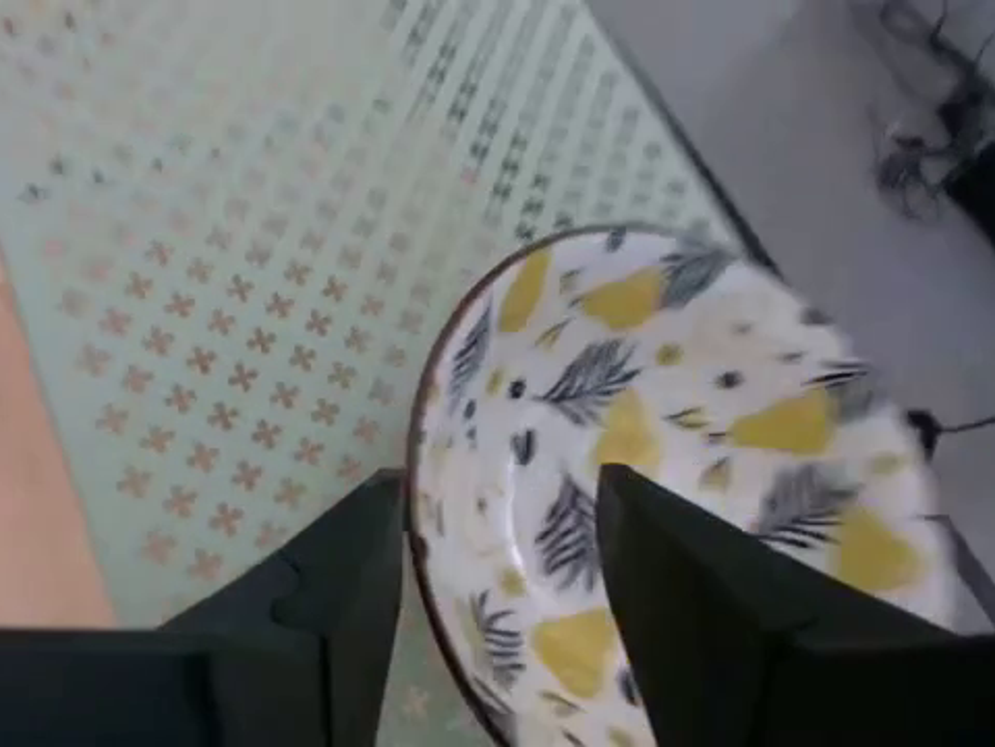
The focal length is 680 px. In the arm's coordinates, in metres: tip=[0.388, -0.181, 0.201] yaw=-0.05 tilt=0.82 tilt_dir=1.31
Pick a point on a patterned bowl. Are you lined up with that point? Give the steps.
Patterned bowl: pixel (631, 353)
Spot straight below the gripper: (448, 530)
Error right in the picture ≈ 0.045 m
Error up in the picture ≈ 0.044 m
Picture right, in the arm's axes = (cos(yaw), sin(yaw)) = (cos(-0.05), sin(-0.05)) = (0.999, -0.050)
Picture up, in the arm's axes = (-sin(yaw), cos(yaw)) = (0.050, 0.999)
Move = error right · picture right + error up · picture up = 0.045 · (0.999, -0.050) + 0.044 · (0.050, 0.999) = (0.047, 0.042) m
New position = tip + move = (0.388, -0.181) + (0.047, 0.042) = (0.435, -0.139) m
Distance to move = √(0.047² + 0.042²) = 0.063 m
Lined up (within 0.02 m)? 0.063 ≥ 0.02, so no
